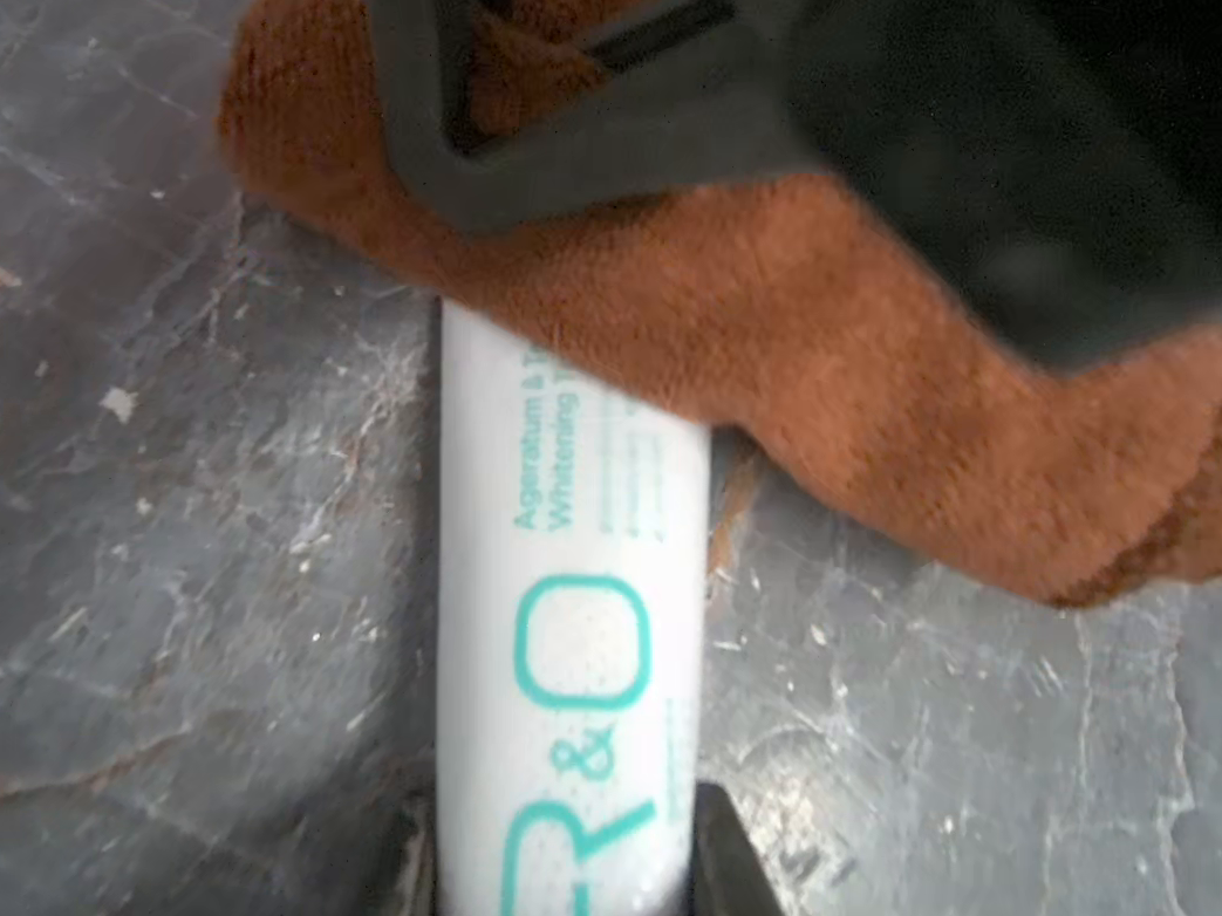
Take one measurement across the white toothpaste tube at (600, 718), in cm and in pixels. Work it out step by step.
Actual size ~ 3.0 cm
Edge pixels: (437, 716), (696, 720)
Size in pixels = sqrt((696 - 437)**2 + (720 - 716)**2) = 259 px
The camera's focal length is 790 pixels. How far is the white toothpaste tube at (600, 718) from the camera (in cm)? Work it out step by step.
Distance = focal length * actual size / size in pixels = 790 * 3.0 / 259 = 9.2 cm
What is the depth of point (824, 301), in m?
0.100
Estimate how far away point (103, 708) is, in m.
0.093
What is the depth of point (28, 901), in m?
0.085
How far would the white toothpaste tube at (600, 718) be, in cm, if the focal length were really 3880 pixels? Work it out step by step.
Distance = focal length * actual size / size in pixels = 3880 * 3.0 / 259 = 44.9 cm
